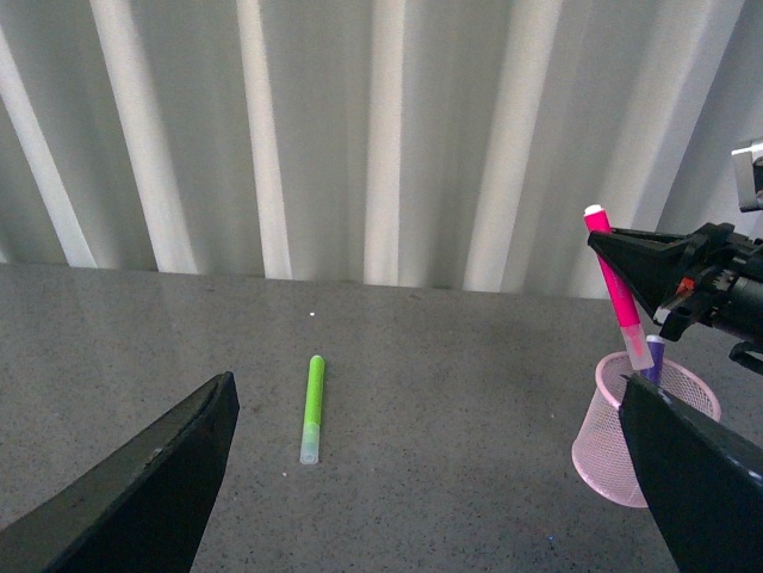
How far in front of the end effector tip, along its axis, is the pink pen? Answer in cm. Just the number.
22.3
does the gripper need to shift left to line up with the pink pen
No
